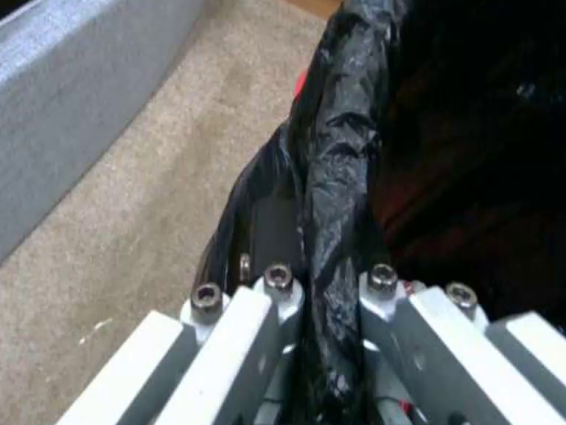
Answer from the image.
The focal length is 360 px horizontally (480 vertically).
distance from the spot at x=147, y=25 to the spot at x=74, y=15?
a. 125 mm b. 240 mm
-> a.
Tell me the distance between the camera and the spot at x=55, y=136.
a. 396 mm b. 604 mm c. 260 mm
-> a.
Tell me which of the spot at x=74, y=15 and the spot at x=82, y=246 sits nearer to the lens.
a. the spot at x=74, y=15 b. the spot at x=82, y=246
-> a.
What is the direct line distance between the spot at x=40, y=387 and the spot at x=55, y=136?
a. 84 mm b. 204 mm c. 131 mm
-> b.
Answer this for the image: the spot at x=84, y=33 closer to the camera than the spot at x=138, y=162?
a. No b. Yes
-> b.
Using depth, how far is the spot at x=82, y=246 from the spot at x=84, y=33?
a. 322 mm b. 194 mm
-> b.
depth of the spot at x=147, y=25
a. 167 mm b. 472 mm c. 281 mm
-> b.
